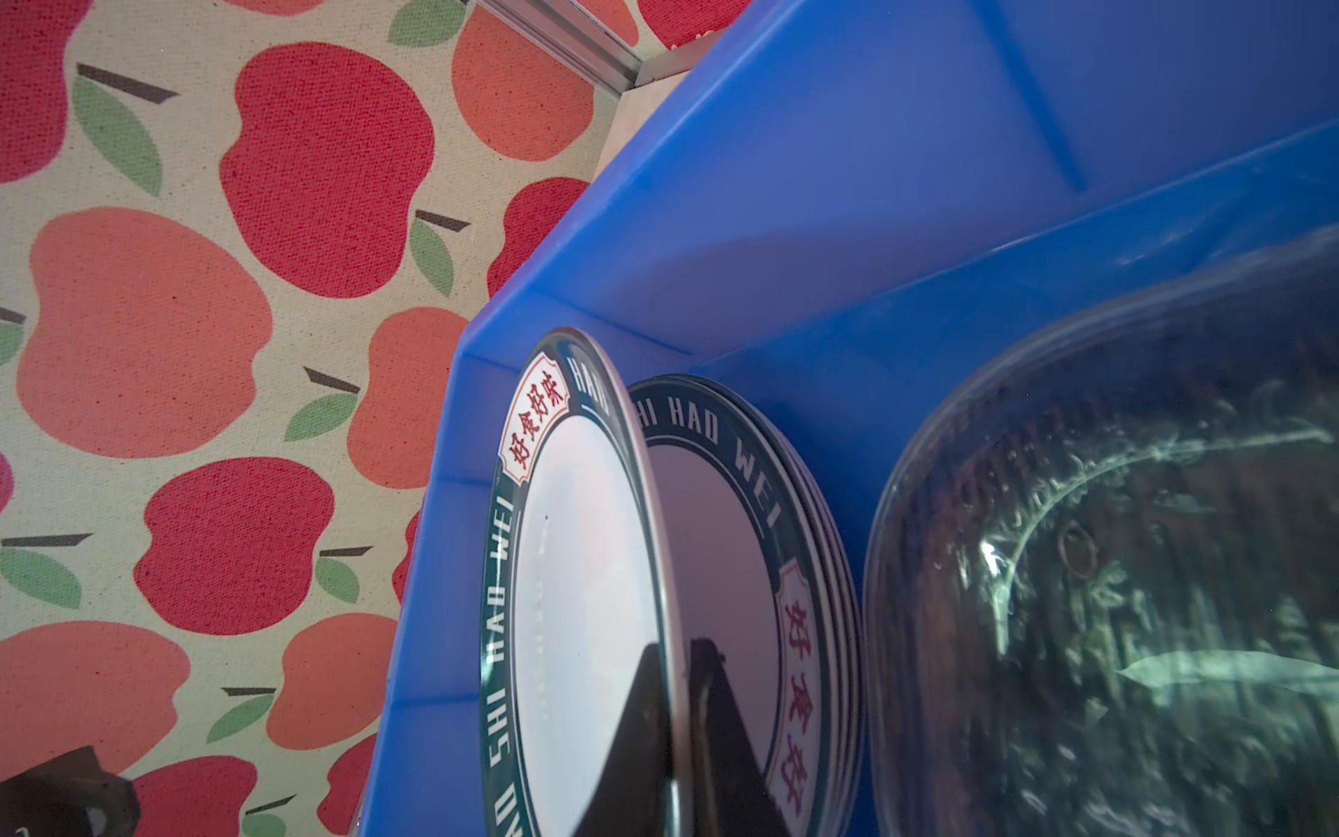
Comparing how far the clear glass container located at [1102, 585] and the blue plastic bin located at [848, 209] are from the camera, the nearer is the clear glass container.
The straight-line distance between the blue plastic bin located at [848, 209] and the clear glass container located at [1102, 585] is 9.6 cm.
